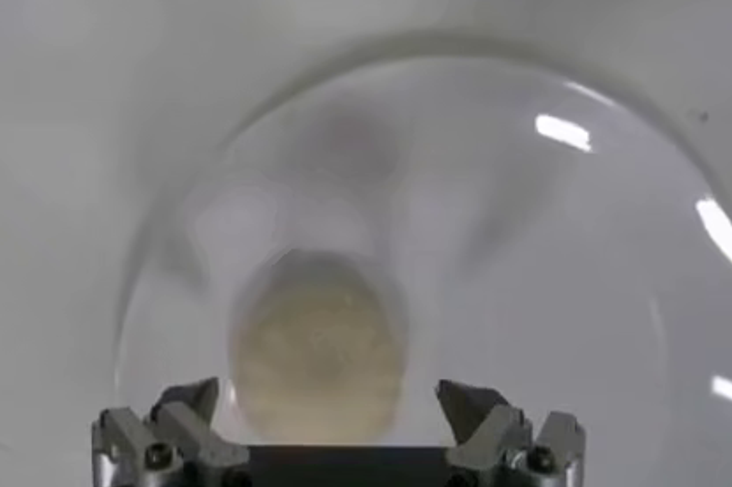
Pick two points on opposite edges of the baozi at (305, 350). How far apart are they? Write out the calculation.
Physical size: about 8.4 cm
Edges: (231, 350), (403, 350)
Size in the image = 403 - 231 = 172 px
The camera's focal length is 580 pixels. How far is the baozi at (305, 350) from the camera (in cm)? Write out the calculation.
Depth = focal length * physical size / size in the image = 580 * 8.4 / 172 = 28.3 cm
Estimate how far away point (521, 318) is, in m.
0.291
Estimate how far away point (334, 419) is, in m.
0.281
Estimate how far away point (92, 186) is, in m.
0.284
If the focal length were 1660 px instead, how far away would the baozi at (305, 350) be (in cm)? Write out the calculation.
Depth = focal length * physical size / size in the image = 1660 * 8.4 / 172 = 81.1 cm
